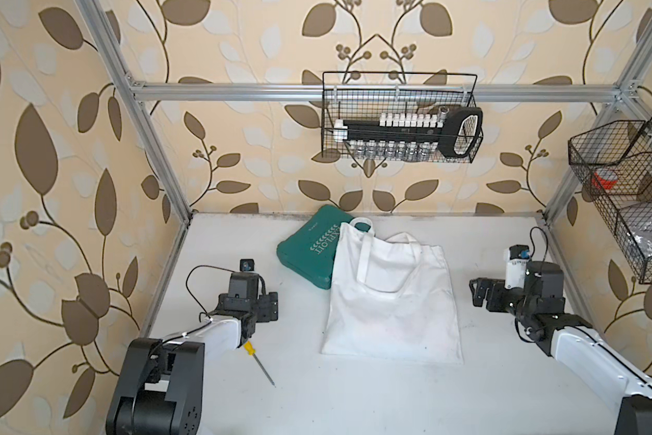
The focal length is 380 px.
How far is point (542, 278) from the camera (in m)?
0.676
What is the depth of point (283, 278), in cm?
108.0
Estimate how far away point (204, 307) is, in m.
0.773
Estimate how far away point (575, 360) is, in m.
0.575
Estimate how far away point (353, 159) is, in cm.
111.2
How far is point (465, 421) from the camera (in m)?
0.834
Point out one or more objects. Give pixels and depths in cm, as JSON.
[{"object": "white printed tote bag", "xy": [393, 296], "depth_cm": 99.3}, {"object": "red small item in basket", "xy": [607, 177], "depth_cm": 88.8}, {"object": "green plastic tool case", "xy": [309, 252], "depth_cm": 107.0}, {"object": "black socket bit set", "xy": [457, 132], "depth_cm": 85.1}]
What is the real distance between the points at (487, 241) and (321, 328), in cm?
56.8
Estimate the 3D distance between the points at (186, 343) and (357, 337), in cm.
48.7
